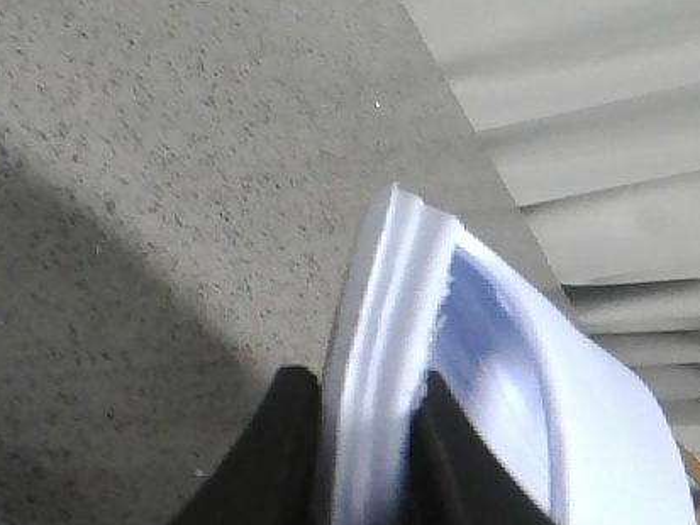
Can you tell me which is farther away, the point at (141, 221) or the point at (592, 160)?

The point at (592, 160)

Which object, the point at (83, 480) or the point at (646, 354), has more distance to the camera?

The point at (646, 354)

Say which is nearer to the lens: the point at (127, 51) or the point at (550, 429).

The point at (550, 429)

